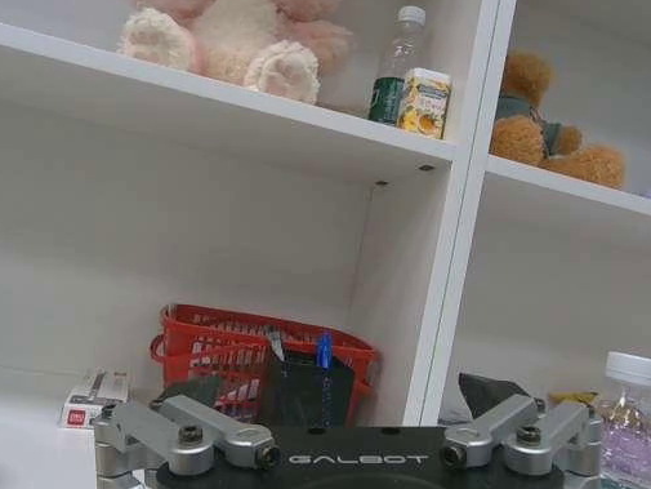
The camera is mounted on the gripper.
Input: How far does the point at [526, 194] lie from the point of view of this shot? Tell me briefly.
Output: 23.1in or so.
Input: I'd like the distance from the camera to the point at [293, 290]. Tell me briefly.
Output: Depth: 28.1in.
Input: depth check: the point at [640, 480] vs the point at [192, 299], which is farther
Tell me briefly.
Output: I think the point at [192, 299].
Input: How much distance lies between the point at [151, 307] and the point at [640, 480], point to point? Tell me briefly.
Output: Close to 22.0in.
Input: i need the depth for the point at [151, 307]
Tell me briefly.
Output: Its depth is about 26.2in.
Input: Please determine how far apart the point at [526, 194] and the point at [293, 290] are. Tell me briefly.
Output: 13.0in or so.
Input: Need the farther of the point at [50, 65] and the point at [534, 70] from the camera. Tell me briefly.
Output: Looks like the point at [534, 70].
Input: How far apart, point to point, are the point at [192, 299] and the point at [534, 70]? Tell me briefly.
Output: approx 21.7in
